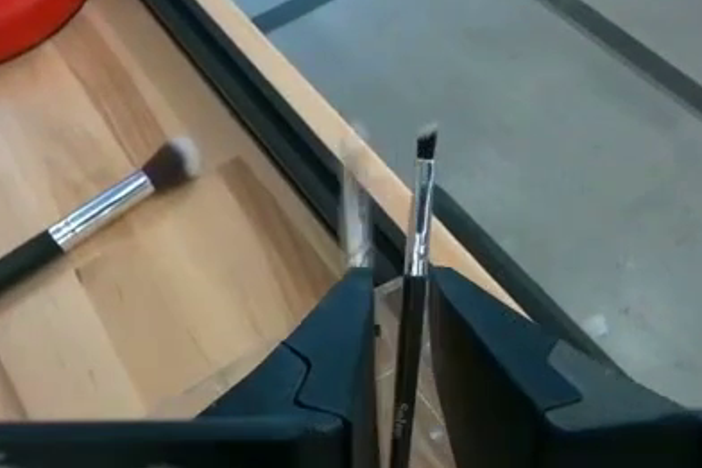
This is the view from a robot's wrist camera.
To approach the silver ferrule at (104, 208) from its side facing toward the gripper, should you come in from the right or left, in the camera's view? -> right
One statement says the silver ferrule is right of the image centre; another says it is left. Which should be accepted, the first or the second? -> the second
